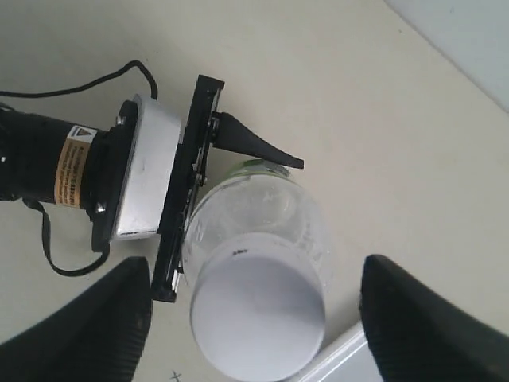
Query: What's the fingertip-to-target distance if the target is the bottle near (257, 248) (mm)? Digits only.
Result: 15
